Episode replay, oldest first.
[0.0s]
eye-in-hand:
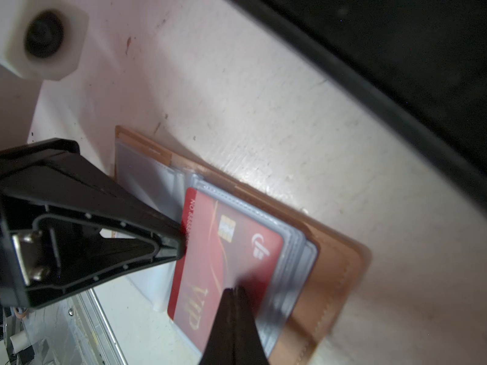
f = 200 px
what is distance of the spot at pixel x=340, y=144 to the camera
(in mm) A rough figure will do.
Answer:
74
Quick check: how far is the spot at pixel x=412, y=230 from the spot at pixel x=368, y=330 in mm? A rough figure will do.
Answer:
41
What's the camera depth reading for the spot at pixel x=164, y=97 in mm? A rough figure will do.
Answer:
116
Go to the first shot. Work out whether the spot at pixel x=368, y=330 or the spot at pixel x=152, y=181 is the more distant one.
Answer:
spot at pixel x=152, y=181
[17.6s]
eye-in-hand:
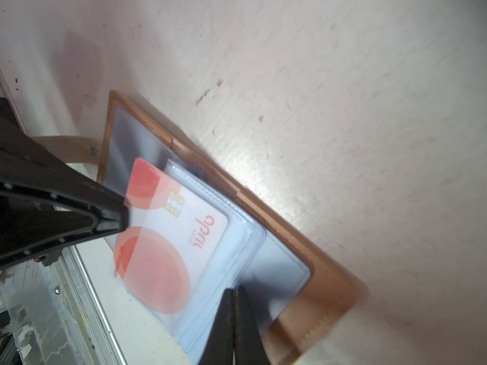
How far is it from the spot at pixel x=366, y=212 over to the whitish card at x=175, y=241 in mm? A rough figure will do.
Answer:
82
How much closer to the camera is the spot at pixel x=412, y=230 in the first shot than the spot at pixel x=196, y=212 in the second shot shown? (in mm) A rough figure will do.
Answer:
25
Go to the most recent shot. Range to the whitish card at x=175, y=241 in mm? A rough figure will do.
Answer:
100
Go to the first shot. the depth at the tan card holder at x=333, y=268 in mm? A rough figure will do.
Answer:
81
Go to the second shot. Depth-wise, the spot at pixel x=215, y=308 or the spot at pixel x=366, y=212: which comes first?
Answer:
spot at pixel x=366, y=212
